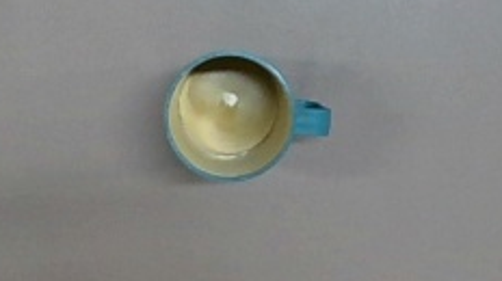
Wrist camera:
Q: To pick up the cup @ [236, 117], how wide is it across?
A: 3.6 inches
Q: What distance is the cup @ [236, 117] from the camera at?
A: 24.0 inches
